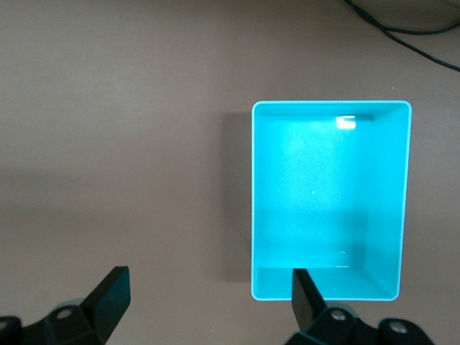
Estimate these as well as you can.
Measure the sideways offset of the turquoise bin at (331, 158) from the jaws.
Best guess: 20.3 cm right.
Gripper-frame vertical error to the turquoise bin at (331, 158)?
It's 4.6 cm up in the gripper's frame.
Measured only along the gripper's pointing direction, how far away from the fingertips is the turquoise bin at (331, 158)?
36.7 cm in the pointing direction.
